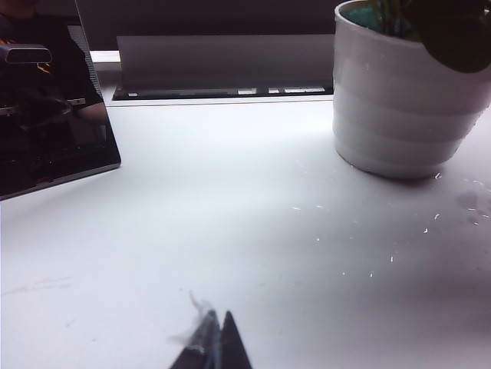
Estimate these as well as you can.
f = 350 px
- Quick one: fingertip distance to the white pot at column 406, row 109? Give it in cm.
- 25.4cm
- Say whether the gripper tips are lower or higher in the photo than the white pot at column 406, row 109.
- lower
